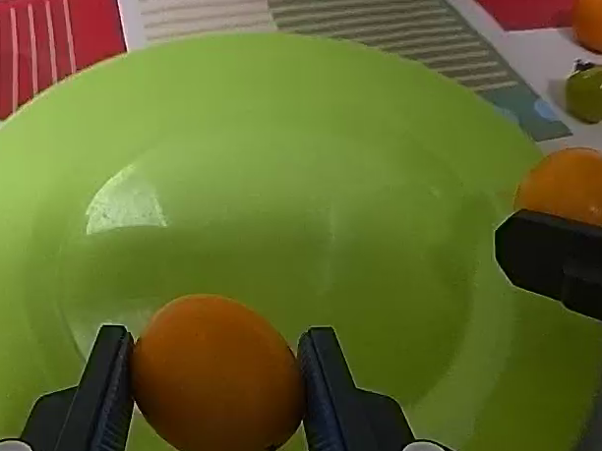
Prompt: If a person carried the round orange fruit at (213, 380) to the green plate at (312, 181), would they be moving it farther from the camera or closer to the camera?
Response: farther

Prompt: Quick check: is the round orange fruit at (213, 380) more than 50 mm wide?
Response: No

Prompt: Pretend the robot grabs the round orange fruit at (213, 380) and brings it to the green plate at (312, 181). Does the gripper carry it left or right in the frame?
Response: right

Prompt: The round orange fruit at (213, 380) doesn't move. Which direction in the frame, up or down, does the green plate at (312, 181) have to travel to reach it?
Response: down

